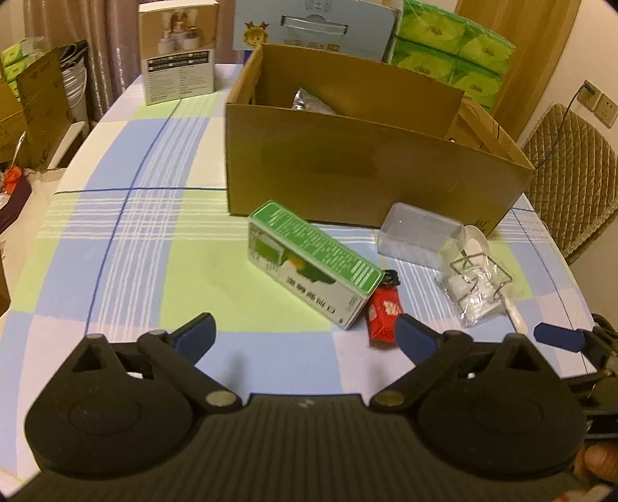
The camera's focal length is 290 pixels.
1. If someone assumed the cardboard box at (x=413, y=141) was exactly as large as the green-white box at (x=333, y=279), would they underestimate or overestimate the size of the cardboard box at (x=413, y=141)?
underestimate
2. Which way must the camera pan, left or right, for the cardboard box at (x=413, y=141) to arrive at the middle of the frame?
right
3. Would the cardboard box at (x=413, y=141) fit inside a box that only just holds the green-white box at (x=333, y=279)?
no
